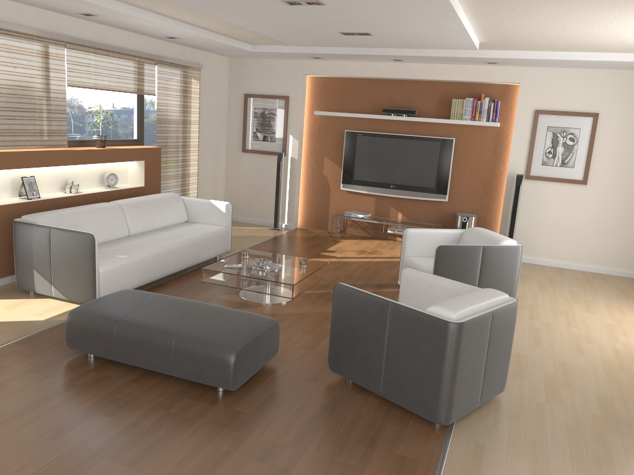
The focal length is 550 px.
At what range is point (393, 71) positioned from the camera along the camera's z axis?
7537mm

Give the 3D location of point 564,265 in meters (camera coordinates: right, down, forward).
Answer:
(3.23, 0.37, 7.17)

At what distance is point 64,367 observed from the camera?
11.6ft

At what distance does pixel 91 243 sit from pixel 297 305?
184 cm

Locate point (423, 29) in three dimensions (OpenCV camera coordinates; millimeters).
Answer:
(933, -1830, 4823)

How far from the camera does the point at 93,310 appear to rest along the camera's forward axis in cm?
363

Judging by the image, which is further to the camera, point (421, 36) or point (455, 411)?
point (421, 36)

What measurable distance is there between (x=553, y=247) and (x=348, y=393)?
15.8 feet

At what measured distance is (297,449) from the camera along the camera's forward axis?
2.83 metres

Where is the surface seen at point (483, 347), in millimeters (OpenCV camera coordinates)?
(959, 638, 3168)

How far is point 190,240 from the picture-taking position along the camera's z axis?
224 inches

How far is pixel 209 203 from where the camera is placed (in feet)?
21.2

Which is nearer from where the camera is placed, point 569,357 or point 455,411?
point 455,411

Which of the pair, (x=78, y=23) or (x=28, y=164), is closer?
(x=28, y=164)

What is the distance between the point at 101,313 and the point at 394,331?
1.90 metres

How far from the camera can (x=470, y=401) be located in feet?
10.5

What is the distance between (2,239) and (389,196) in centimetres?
506

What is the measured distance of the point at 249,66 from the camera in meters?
8.28

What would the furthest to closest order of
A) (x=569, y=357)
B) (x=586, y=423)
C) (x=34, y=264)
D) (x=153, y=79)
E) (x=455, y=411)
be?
1. (x=153, y=79)
2. (x=34, y=264)
3. (x=569, y=357)
4. (x=586, y=423)
5. (x=455, y=411)

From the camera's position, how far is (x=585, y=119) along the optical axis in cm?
681

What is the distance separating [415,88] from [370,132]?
0.87m

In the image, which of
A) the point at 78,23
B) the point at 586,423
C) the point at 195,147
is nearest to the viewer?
the point at 586,423

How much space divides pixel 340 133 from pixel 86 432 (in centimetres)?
615
